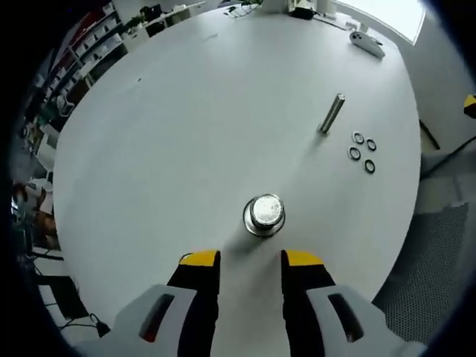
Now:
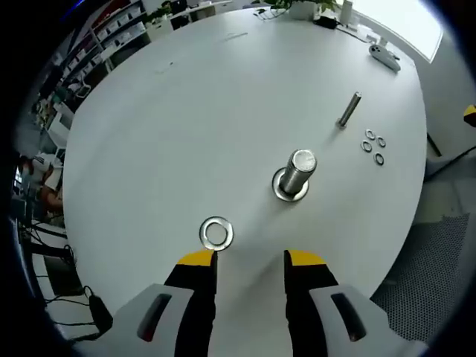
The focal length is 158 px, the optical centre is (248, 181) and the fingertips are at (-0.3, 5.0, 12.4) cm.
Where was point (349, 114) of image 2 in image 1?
[332, 119]
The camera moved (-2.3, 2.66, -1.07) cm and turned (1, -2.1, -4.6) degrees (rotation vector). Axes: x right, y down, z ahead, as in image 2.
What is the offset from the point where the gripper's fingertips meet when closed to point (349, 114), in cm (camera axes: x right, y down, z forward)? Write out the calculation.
Same point in image 1: (332, 119)
Lens distortion: too large to triangulate
Depth ≈ 15.9 cm
Right of the camera ≈ 13.0 cm
Down from the camera ≈ -8.7 cm
From the fingertips = (right, down, depth) − fingertips = (13.0, -8.7, 15.9) − (-0.3, 5.0, 12.4) = (13.3, -13.7, 3.5) cm
Between the fingers? no
